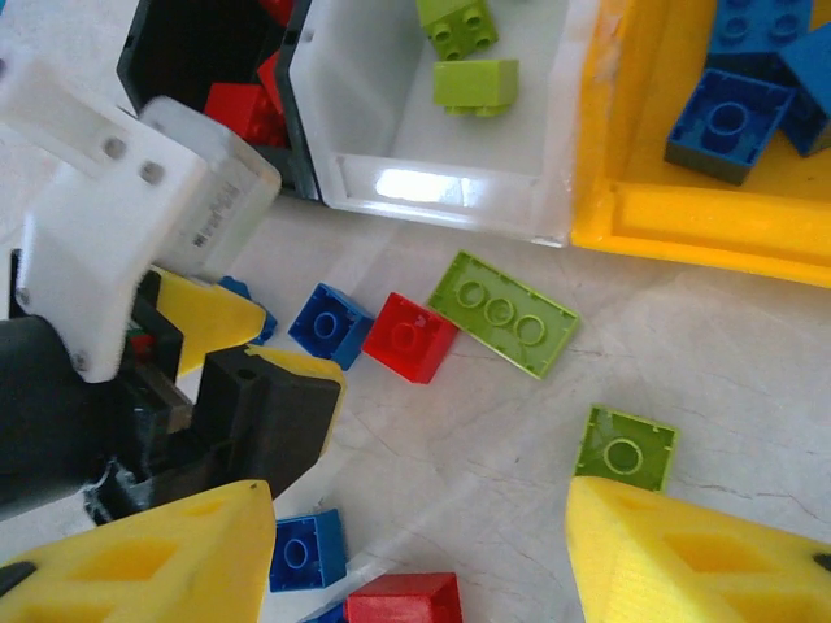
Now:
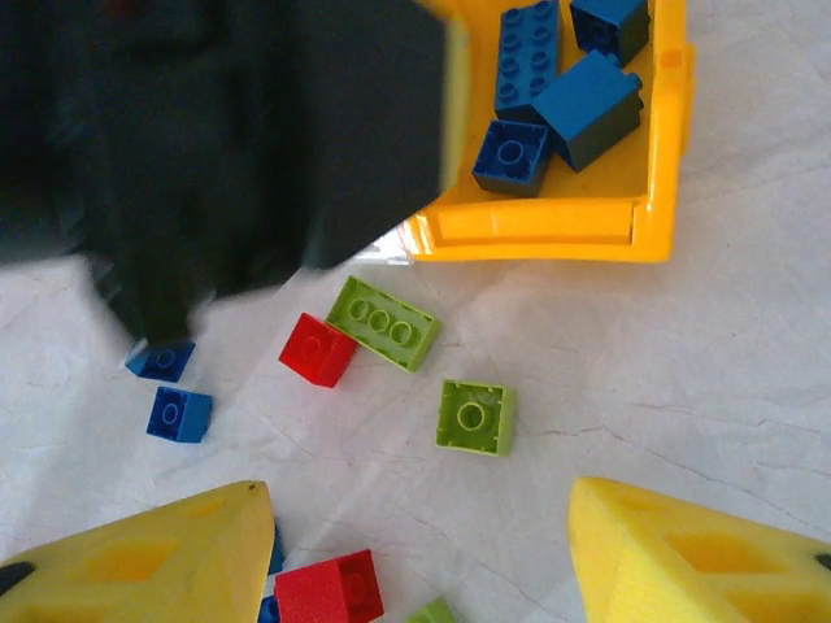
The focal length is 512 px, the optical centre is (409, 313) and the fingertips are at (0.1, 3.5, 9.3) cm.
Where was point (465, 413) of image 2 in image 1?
[615, 451]
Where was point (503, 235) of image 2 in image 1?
[698, 232]
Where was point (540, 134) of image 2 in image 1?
[780, 100]
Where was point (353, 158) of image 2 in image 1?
out of view
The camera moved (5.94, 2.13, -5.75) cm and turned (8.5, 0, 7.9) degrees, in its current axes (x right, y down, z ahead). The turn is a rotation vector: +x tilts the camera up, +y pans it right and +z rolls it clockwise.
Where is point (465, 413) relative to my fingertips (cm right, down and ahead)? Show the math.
In image 1: (615, 451)
Lens distortion: small
With the camera's turn undone = (615, 451) rotated by (-8.5, 0, -7.9) degrees = (648, 504)
Shift in x = 648 - 465 = 183 px
Pixels from centre = 648 - 409 = 239 px
Depth = (focal length * move right - pixels from centre * move ahead) / shift = (512 * 5.94 - 239 * (-5.75)) / 183 = (3041.28 - (-1374.25)) / 183 = 4415.53 / 183 = 24.1 cm
Right of the camera = (x - centre x) * depth / focal length = (465 - 409) * 24.1 / 512 = 2.6 cm
Down from the camera = (y - centre y) * depth / focal length = (413 - 313) * 24.1 / 512 = 4.7 cm
From the fingertips = (right, down, depth) - fingertips = (2.6, 4.7, 24.1) - (0.1, 3.5, 9.3) = (2.5, 1.2, 14.8) cm
Between the fingers? no
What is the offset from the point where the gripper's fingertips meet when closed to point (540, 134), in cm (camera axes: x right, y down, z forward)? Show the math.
In image 1: (780, 100)
Lens distortion: small
With the camera's turn undone = (780, 100) rotated by (-8.5, 0, -7.9) degrees = (734, 139)
Shift in x = 734 - 540 = 194 px
Pixels from centre = 734 - 409 = 325 px
Depth = (focal length * move right - pixels from centre * move ahead) / shift = (512 * 5.94 - 325 * (-5.75)) / 194 = (3041.28 - (-1868.75)) / 194 = 4910.03 / 194 = 25.3 cm
Right of the camera = (x - centre x) * depth / focal length = (540 - 409) * 25.3 / 512 = 6.5 cm
Down from the camera = (y - centre y) * depth / focal length = (134 - 313) * 25.3 / 512 = -8.8 cm
From the fingertips = (right, down, depth) - fingertips = (6.5, -8.8, 25.3) - (0.1, 3.5, 9.3) = (6.4, -12.3, 16.0) cm
Between the fingers? no
